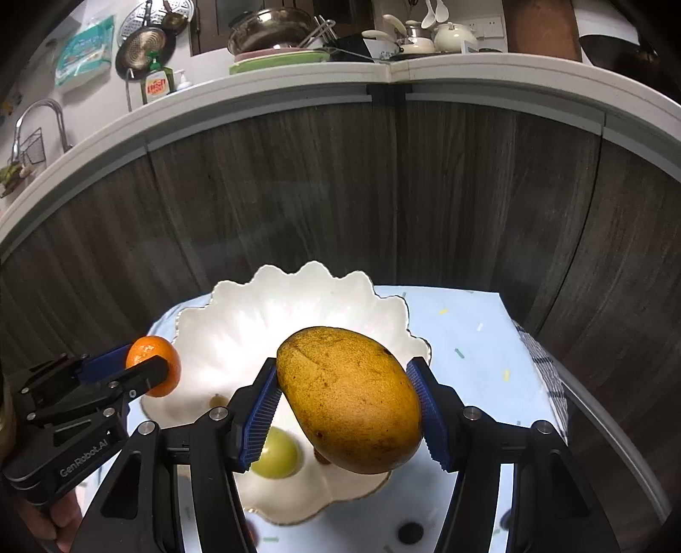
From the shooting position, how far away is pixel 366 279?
0.293 metres

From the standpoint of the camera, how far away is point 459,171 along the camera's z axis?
1.153 ft

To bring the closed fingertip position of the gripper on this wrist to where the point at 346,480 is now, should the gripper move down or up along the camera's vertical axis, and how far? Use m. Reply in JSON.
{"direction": "down", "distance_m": 0.109}

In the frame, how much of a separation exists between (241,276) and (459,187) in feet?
1.380

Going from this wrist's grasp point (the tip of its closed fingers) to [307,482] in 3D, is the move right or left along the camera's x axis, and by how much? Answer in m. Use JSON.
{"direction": "left", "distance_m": 0.033}

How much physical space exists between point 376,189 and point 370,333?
342 mm

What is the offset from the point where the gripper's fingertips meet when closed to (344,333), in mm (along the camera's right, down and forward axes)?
(-1, -19, -19)

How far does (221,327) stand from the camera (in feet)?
0.987

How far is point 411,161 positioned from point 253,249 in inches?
13.47

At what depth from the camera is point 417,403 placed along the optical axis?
3.46 inches

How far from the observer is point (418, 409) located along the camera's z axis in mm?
87

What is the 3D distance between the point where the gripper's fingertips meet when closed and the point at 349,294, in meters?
0.179

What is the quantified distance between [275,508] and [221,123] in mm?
471

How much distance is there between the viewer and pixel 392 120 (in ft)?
1.395

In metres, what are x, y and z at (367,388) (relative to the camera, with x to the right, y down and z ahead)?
(0.008, 0.032, 0.085)

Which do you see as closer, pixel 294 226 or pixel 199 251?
pixel 199 251

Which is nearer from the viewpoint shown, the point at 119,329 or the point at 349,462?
the point at 349,462

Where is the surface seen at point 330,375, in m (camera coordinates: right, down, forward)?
(-0.005, 0.029, 0.090)

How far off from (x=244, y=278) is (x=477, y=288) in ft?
1.415

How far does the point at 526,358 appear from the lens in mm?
247

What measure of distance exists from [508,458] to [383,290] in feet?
1.074

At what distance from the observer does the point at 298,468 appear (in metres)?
0.188

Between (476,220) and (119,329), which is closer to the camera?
(476,220)

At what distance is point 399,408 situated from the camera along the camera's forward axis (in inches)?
3.20

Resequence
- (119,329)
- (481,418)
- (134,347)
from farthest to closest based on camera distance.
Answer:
(119,329)
(134,347)
(481,418)

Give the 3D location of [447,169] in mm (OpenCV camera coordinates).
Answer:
(169, -202, 373)

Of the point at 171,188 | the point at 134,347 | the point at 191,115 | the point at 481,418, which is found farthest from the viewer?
the point at 171,188
